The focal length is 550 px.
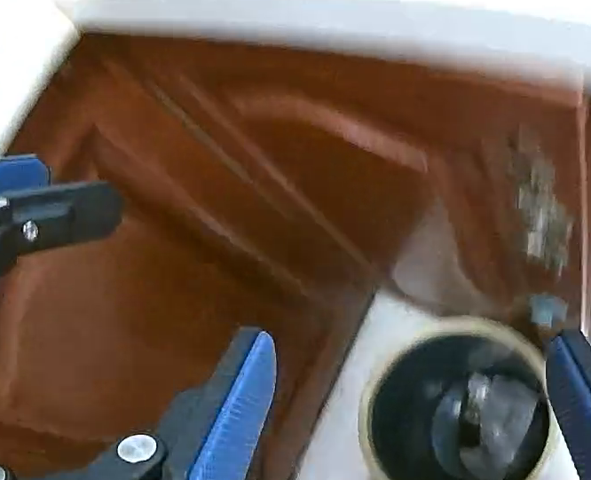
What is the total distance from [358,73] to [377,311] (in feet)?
2.39

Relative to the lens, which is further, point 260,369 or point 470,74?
point 470,74

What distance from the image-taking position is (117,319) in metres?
0.53

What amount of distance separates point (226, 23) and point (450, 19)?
0.427 feet

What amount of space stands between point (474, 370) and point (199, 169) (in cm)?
46.3

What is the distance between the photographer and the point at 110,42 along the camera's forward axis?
38.9 cm

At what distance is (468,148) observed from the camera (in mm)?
277

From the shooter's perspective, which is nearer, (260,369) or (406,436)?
(260,369)

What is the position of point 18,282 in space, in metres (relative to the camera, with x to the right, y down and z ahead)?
(-0.235, 0.038, 0.420)

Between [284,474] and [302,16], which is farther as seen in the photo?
[284,474]

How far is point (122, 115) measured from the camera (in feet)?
1.44

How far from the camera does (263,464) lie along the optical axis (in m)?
0.86

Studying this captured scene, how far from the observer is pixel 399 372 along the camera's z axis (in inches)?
27.79

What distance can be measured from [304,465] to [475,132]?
0.81m

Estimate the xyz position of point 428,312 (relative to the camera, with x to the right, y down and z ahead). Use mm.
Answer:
(218, 123, 892)

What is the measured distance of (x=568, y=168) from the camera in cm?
23.7

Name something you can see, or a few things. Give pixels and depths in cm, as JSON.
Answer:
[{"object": "trash", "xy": [500, 420], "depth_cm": 69.1}, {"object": "bin", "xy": [378, 433], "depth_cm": 68.3}]

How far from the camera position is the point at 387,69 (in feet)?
0.79
